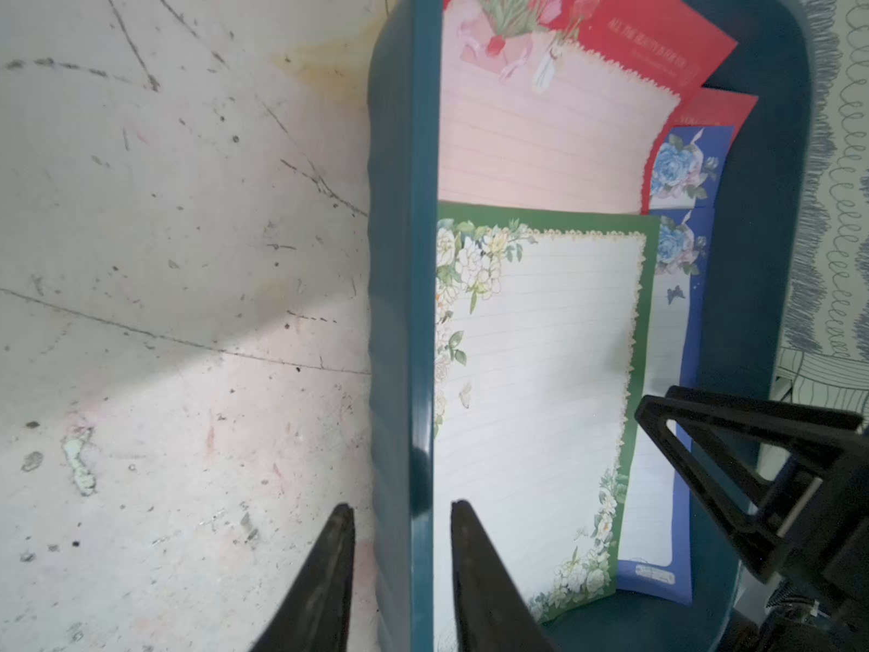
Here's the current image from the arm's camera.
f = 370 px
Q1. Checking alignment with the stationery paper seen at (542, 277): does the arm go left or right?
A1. Right

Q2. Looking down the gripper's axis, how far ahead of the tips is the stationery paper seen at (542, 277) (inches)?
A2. 5in

